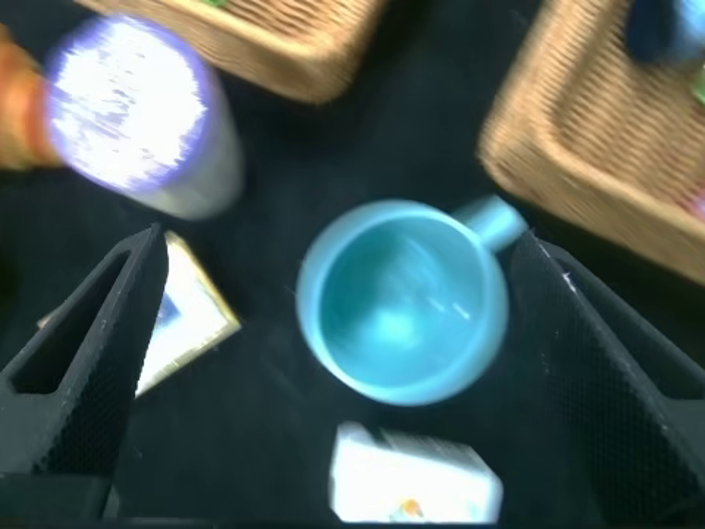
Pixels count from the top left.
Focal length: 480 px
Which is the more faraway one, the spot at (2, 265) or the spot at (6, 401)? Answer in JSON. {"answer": "spot at (2, 265)"}
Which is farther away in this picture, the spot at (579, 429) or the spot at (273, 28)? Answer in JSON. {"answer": "spot at (273, 28)"}
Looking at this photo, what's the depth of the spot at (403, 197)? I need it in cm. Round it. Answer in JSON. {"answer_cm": 29}
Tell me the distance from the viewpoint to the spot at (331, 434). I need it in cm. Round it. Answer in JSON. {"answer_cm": 29}
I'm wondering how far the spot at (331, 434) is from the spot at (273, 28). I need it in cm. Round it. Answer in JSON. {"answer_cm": 25}
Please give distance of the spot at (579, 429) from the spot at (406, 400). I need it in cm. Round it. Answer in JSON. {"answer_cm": 10}
